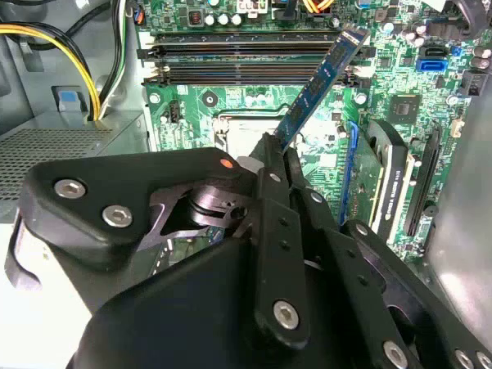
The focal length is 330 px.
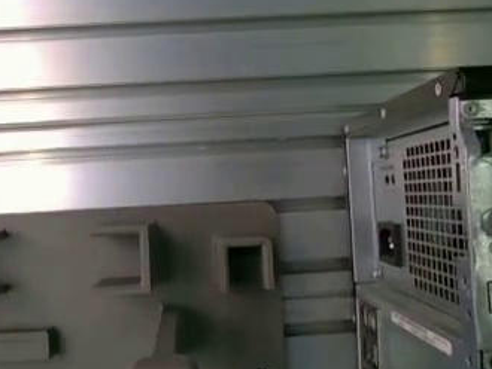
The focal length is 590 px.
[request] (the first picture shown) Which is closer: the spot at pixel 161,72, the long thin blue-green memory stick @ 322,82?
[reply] The long thin blue-green memory stick @ 322,82
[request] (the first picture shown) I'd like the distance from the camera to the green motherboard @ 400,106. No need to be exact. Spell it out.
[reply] Nine inches
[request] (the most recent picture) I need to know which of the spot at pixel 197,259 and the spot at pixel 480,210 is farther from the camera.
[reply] The spot at pixel 197,259
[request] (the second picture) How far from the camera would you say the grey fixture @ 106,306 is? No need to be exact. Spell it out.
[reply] Fourteen inches
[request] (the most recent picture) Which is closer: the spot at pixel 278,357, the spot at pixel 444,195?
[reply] The spot at pixel 444,195
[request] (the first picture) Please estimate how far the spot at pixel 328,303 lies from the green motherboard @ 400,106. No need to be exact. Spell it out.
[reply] Eight inches
